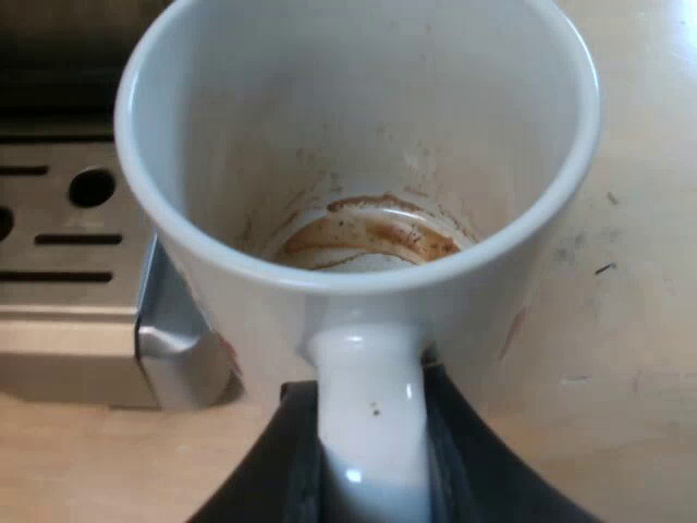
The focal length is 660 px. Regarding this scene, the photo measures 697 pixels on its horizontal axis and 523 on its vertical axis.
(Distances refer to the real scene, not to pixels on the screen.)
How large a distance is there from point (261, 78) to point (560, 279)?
18.7 centimetres

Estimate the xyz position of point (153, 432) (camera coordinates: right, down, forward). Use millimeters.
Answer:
(-85, 65, 276)

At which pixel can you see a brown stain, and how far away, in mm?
(370, 234), 194 mm

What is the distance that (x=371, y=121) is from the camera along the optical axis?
17.2 cm

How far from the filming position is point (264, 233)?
0.594ft

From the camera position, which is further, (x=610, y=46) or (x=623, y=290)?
(x=610, y=46)

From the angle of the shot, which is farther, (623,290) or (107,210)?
(623,290)

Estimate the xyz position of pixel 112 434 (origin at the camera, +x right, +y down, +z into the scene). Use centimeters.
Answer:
(-10.1, 6.6, 27.7)

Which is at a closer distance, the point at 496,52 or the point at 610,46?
the point at 496,52

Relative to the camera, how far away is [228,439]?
272 millimetres

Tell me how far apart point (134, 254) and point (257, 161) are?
101 mm

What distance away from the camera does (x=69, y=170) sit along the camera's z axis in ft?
0.885

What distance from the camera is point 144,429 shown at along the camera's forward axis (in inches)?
10.90

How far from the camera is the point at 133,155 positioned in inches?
4.35

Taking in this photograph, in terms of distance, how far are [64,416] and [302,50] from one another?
20.3 centimetres

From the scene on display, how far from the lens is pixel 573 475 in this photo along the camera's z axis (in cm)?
25.6

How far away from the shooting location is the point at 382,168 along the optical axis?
0.184 meters
